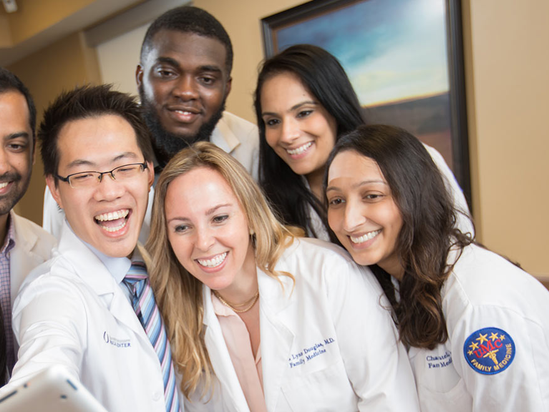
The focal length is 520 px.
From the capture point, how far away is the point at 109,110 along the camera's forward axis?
5.66 feet

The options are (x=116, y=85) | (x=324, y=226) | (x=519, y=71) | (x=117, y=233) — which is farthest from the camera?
(x=116, y=85)

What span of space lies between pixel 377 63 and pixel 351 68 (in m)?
0.19

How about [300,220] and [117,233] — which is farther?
[300,220]

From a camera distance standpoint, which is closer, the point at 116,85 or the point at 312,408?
the point at 312,408

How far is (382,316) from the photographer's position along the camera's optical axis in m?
1.79

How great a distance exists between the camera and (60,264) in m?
1.64

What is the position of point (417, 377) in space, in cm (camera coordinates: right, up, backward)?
(46, -57, -183)

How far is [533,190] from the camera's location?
10.4 feet

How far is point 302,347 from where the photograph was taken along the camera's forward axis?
1.76 m

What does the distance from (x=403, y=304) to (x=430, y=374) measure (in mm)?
231

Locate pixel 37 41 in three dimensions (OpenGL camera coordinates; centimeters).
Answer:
(-260, 181, -532)

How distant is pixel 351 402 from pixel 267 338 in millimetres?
347

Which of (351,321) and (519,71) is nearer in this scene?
(351,321)

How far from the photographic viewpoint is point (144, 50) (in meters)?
2.73

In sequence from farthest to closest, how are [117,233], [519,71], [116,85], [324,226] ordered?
1. [116,85]
2. [519,71]
3. [324,226]
4. [117,233]

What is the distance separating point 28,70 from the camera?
6055mm

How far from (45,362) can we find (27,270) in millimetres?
1169

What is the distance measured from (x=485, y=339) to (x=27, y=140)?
5.83ft

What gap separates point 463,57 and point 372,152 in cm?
182

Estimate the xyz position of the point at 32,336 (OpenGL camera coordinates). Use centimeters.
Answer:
(-66, -36, -132)

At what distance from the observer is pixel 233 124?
3075 millimetres

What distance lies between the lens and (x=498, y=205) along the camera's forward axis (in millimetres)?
3278
